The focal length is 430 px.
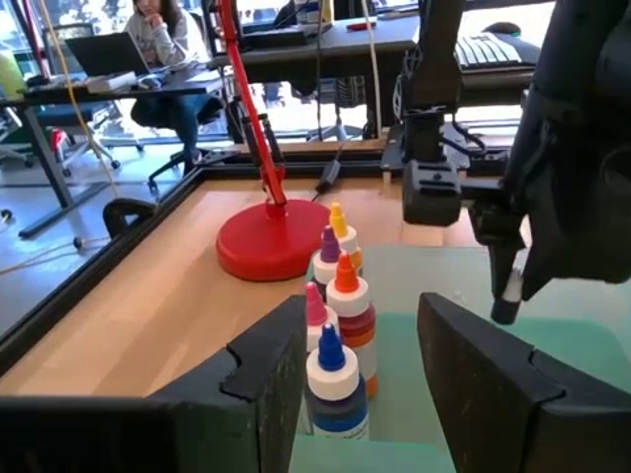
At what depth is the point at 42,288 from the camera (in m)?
2.046

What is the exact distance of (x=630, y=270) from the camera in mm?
209

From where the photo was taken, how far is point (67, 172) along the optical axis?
11.395 feet

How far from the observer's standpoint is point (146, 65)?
2.046 meters

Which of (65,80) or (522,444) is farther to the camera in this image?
(65,80)

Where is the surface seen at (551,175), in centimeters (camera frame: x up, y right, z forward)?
(3.2, 12.4, 22.4)

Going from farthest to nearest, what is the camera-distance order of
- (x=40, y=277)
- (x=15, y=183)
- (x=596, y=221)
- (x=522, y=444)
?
(x=15, y=183)
(x=40, y=277)
(x=596, y=221)
(x=522, y=444)

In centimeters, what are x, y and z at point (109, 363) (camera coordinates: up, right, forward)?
(-11.3, -18.3, 37.5)

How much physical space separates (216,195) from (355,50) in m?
0.458

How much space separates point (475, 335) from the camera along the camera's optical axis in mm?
80

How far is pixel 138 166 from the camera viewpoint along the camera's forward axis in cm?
338.0

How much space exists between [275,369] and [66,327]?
439 millimetres

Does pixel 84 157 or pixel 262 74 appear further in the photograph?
pixel 84 157

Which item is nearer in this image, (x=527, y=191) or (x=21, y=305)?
(x=527, y=191)

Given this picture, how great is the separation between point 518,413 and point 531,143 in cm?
21.5

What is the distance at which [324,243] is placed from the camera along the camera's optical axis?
0.301 m

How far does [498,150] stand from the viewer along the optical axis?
635mm

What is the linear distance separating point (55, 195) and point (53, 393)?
3.266 metres

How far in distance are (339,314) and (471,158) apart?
439mm

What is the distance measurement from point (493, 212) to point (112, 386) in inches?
12.84

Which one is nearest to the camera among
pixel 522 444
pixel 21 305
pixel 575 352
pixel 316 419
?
pixel 522 444

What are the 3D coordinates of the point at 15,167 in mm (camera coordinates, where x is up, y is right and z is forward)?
(627, -2728, 3822)

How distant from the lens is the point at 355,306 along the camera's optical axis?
0.271 m
